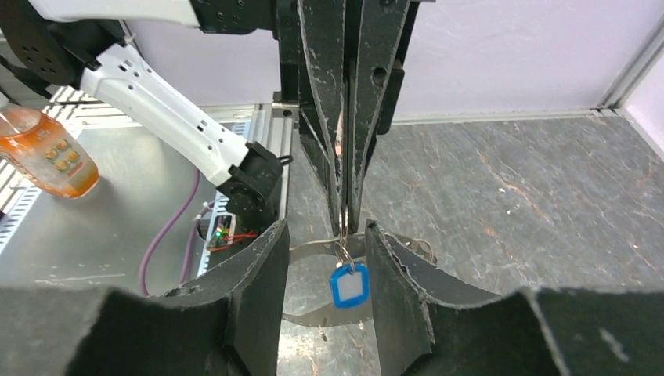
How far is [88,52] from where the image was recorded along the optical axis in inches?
14.06

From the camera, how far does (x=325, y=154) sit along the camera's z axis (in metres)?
0.178

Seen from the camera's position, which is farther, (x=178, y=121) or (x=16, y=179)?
(x=16, y=179)

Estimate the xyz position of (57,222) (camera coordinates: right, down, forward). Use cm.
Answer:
(-47.4, 5.9, 58.3)

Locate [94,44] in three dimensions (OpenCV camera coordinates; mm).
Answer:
(-254, -156, 361)

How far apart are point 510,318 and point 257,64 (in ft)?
2.408

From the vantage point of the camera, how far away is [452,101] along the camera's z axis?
30.47 inches

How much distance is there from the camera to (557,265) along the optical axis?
1.661 feet

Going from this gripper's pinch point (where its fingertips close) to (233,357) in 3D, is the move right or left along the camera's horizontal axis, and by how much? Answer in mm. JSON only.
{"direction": "left", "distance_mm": 17}

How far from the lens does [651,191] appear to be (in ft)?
1.921

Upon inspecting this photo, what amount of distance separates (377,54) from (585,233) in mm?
559

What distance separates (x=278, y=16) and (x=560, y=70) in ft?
2.516

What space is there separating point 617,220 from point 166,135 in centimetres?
69.8

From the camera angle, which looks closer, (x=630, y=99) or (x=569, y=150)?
(x=569, y=150)

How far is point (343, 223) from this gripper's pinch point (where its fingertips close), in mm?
23

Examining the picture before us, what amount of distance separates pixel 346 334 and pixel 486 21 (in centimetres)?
60.2

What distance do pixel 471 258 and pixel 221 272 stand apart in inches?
19.83

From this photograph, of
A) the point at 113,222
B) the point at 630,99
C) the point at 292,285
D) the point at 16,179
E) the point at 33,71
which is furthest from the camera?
the point at 630,99

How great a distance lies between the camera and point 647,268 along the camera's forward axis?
49.9 cm

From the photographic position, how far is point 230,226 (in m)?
0.561

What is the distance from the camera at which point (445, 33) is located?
646mm

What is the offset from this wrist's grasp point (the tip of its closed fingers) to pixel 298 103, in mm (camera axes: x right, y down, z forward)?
(-17, -68, 51)

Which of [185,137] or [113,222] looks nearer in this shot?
[185,137]

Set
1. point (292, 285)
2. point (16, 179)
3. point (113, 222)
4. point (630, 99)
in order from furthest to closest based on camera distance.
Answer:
point (630, 99), point (16, 179), point (113, 222), point (292, 285)

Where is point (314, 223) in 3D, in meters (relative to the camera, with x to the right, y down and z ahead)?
(-0.027, 0.058, 0.569)

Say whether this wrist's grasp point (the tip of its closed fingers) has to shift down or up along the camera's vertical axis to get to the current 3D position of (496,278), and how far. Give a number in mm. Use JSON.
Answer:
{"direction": "down", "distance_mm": 115}

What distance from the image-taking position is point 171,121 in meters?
0.409
